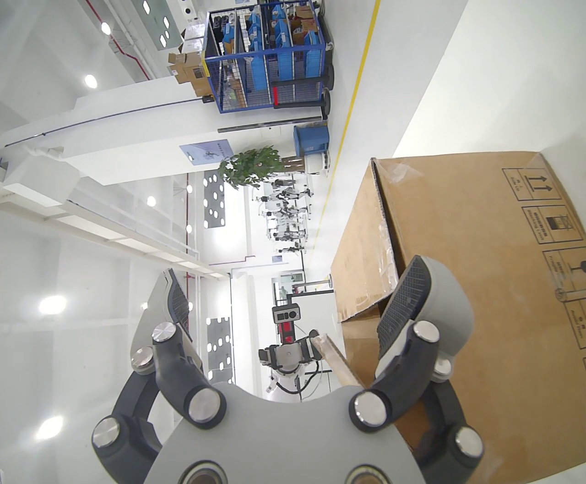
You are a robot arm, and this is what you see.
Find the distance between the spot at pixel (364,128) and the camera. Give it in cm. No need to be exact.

215 cm

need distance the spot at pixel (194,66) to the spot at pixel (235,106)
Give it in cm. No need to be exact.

70 cm

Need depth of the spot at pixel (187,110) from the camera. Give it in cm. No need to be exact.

337 cm

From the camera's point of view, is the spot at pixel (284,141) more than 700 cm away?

nope

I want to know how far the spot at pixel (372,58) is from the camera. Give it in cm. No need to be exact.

182 cm

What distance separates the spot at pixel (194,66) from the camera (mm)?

2671 mm

